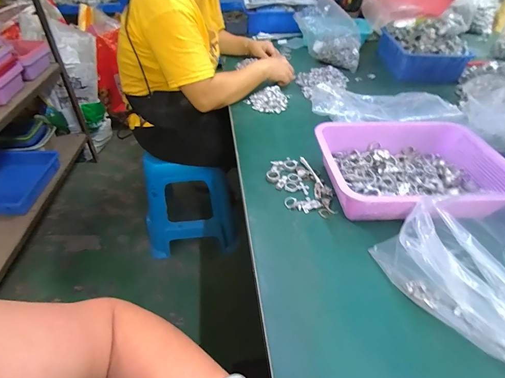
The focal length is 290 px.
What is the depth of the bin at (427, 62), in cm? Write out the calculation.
Endpoints: (377, 51), (463, 72)
Real size ≈ 29.5 cm
Size in pixels = √((463 - 377)² + (72 - 51)²) = 89 px
Depth = focal length × real size / size in pixels = 290 × 29.5 / 89 = 96.1 cm
